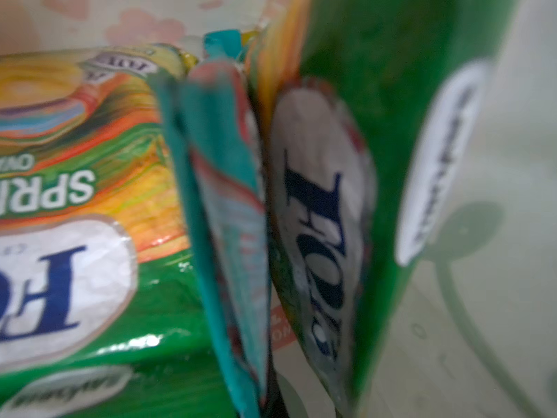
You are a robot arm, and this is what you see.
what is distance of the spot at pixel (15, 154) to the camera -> 66mm
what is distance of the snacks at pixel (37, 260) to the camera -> 58mm
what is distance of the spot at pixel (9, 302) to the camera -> 53mm
